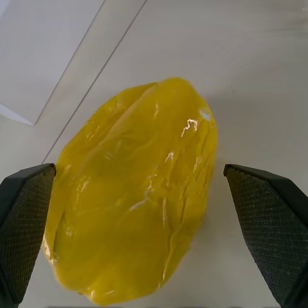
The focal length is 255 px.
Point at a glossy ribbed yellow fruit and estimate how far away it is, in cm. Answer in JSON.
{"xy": [132, 193], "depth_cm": 8.5}
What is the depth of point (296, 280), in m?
0.06
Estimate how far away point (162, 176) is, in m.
0.09
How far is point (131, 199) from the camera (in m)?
0.09
